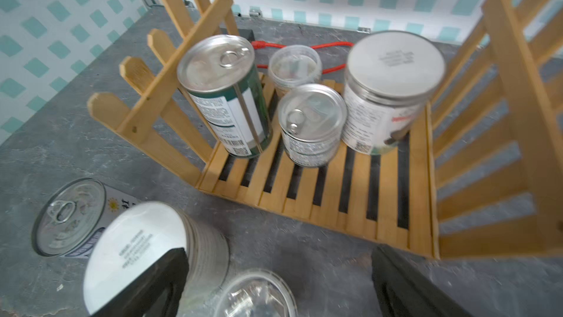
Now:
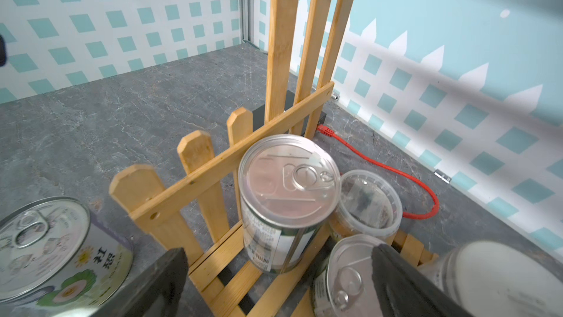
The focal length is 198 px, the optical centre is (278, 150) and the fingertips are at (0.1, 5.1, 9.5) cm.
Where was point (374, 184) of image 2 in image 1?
[298, 54]
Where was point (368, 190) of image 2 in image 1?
[295, 60]
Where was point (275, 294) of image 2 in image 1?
[262, 167]
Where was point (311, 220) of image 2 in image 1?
[239, 77]
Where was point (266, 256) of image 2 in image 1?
[236, 135]
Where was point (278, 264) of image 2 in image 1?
[251, 140]
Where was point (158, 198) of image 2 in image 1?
[129, 115]
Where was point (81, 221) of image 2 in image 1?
[95, 187]
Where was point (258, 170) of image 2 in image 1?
[193, 67]
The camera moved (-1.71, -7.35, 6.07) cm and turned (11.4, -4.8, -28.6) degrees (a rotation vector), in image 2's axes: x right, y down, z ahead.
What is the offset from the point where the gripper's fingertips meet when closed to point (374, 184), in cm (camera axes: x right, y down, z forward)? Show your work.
In image 1: (298, 54)
Lens distortion: small, but non-square pixels can throw off triangulation
Depth by eye: about 22.0 cm
Right of the camera: about 10.6 cm
Down from the camera: about 3.6 cm
Offset = (right, down, depth) - fingertips = (10.6, 3.6, 22.0) - (0.1, 5.1, 9.5) = (10.5, -1.5, 12.5) cm
Between the fingers? no
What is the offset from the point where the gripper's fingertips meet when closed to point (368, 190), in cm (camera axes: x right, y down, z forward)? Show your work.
In image 1: (295, 60)
Lens distortion: small, but non-square pixels can throw off triangulation
Depth by eye: about 21.8 cm
Right of the camera: about 9.9 cm
Down from the camera: about 4.1 cm
Offset = (right, down, depth) - fingertips = (9.9, 4.1, 21.8) - (0.1, 5.1, 9.5) = (9.8, -1.0, 12.3) cm
Between the fingers? no
